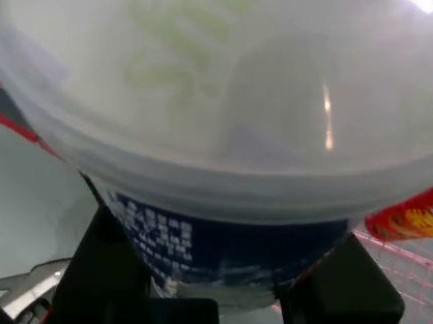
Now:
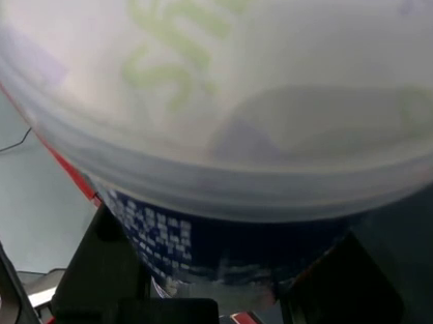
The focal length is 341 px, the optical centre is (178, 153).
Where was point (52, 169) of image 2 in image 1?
out of view
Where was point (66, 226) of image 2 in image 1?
[20, 176]
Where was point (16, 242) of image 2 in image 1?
out of view
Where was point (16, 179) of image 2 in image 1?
out of view
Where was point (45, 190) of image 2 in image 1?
out of view
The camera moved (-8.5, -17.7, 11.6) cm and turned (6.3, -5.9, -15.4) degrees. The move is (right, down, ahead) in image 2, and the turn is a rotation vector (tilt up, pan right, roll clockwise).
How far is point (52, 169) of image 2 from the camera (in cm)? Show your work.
Same point in image 1: out of view, so can't triangulate
Estimated depth ~ 134.9 cm
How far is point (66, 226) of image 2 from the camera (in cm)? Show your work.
Same point in image 1: (20, 176)
Lens distortion: small
Corrected for the turn = (20, 176) rotated by (-6.3, 5.9, 15.4) degrees = (54, 175)
Disparity in y = 175 - 226 = -51 px
Pixels from centre = 175 - 153 = 22 px
Depth = (focal length * move down - pixels from centre * move ahead) / disparity = (341 * (-17.7) - 22 * 11.6) / (-51) = (-6035.7 - 255.2) / (-51) = -6290.9 / (-51) = 123.4 cm
